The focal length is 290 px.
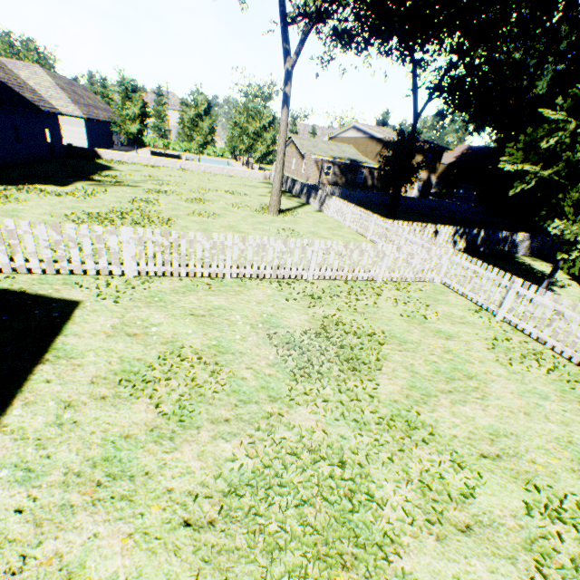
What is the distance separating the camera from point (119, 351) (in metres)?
4.98

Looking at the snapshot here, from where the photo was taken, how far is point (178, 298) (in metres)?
6.85

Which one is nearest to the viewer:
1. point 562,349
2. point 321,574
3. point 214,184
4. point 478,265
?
point 321,574

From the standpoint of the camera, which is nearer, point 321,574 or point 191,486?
point 321,574

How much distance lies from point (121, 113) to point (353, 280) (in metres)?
32.9

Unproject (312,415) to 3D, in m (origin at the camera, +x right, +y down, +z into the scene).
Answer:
(0.33, 1.89, 4.36)

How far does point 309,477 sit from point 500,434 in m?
3.28

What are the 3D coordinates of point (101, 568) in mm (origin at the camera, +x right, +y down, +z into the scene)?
(-1644, 2436, 2535)

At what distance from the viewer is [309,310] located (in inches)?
286

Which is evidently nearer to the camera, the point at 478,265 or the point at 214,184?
the point at 478,265

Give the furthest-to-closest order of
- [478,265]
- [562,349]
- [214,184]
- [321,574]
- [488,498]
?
[214,184] > [478,265] > [562,349] > [488,498] > [321,574]

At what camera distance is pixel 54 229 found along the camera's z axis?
21.3 ft

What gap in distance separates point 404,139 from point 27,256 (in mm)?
20253

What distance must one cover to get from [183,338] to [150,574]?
3.48 meters

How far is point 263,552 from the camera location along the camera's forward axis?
2.80 meters

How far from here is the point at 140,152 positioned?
43031mm

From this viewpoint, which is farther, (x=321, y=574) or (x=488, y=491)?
(x=488, y=491)

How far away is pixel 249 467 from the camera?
3.52 metres

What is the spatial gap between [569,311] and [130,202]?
56.2 ft

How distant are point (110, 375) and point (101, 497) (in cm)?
186

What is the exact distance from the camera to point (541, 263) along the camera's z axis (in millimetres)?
15516

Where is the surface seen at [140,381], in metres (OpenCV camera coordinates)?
(-2.31, 1.40, 4.46)

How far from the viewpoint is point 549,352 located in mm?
7129
